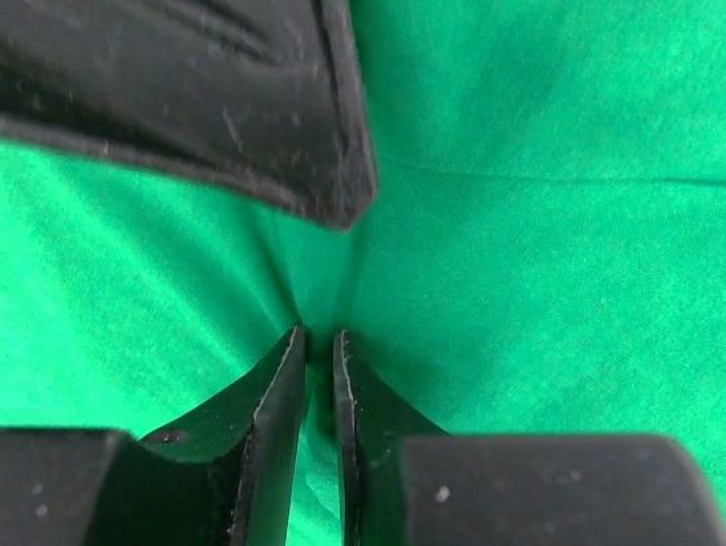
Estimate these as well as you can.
Which of the two, point (511, 106) or point (59, 129), is further from the camera?
=> Farther: point (511, 106)
Measured from the camera, is point (20, 369) farther than point (348, 23)? (yes/no)
=> yes
I'd like to know which is nearer the camera: point (93, 71) or point (390, 168).
=> Closer: point (93, 71)
In this picture, how far from the camera is point (631, 68)?
=> Around 11.3 cm.
How far off is point (348, 23) from point (59, 129)?
=> My estimate is 4.2 cm.
Roughly how far is point (631, 68) from point (20, 369) in the actual scene?
=> I'd say 19.5 cm.
